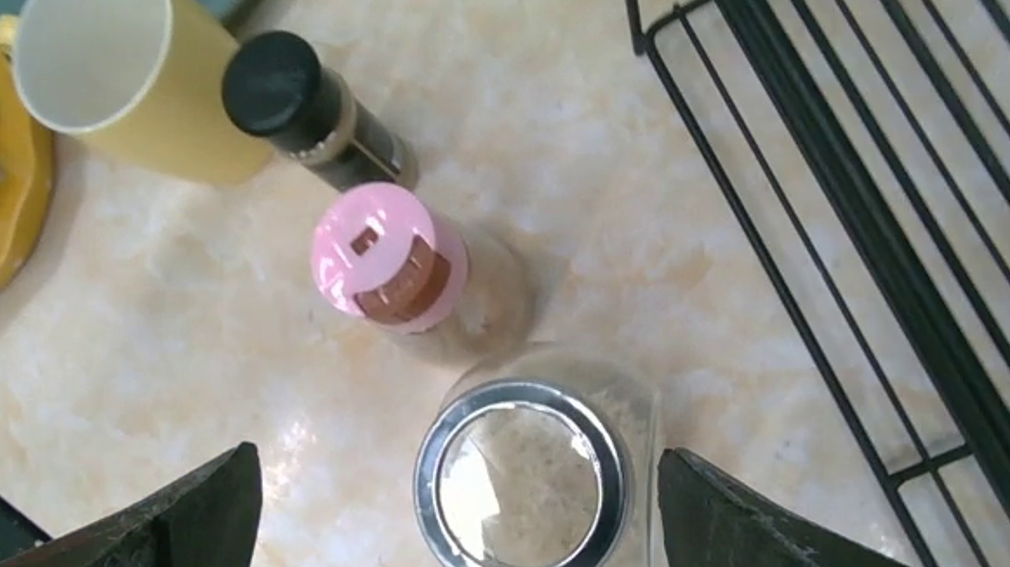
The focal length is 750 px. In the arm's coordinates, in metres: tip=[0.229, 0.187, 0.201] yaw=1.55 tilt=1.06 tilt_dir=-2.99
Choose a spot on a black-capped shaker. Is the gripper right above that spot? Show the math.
Black-capped shaker: at (299, 101)
Going straight down, the gripper lands at: (548, 469)
Gap right in the picture ≈ -0.087 m
Gap up in the picture ≈ 0.131 m
Picture right, in the arm's axes = (cos(yaw), sin(yaw)) = (cos(1.55), sin(1.55)) = (0.021, 1.000)
Picture up, in the arm's axes = (-sin(yaw), cos(yaw)) = (-1.000, 0.021)
Move = gap right * picture right + gap up * picture up = -0.087 * (0.021, 1.000) + 0.131 * (-1.000, 0.021) = (-0.133, -0.084) m
New position = tip + move = (0.229, 0.187) + (-0.133, -0.084) = (0.096, 0.103) m
Distance to move = sqrt((-0.133)^2 + (-0.084)^2) = 0.157 m
Lined up (within 0.02 m)? 0.157 >= 0.02, so no
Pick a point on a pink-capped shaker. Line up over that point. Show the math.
Pink-capped shaker: at (390, 268)
Going straight down, the gripper lands at: (548, 469)
Gap right in the picture ≈ -0.050 m
Gap up in the picture ≈ 0.065 m
Picture right, in the arm's axes = (cos(yaw), sin(yaw)) = (cos(1.55), sin(1.55)) = (0.021, 1.000)
Picture up, in the arm's axes = (-sin(yaw), cos(yaw)) = (-1.000, 0.021)
Move = gap right * picture right + gap up * picture up = -0.050 * (0.021, 1.000) + 0.065 * (-1.000, 0.021) = (-0.066, -0.049) m
New position = tip + move = (0.229, 0.187) + (-0.066, -0.049) = (0.163, 0.138) m
Distance to move = sqrt((-0.066)^2 + (-0.049)^2) = 0.082 m
Lined up before the move (within 0.02 m)? 0.082 >= 0.02, so no
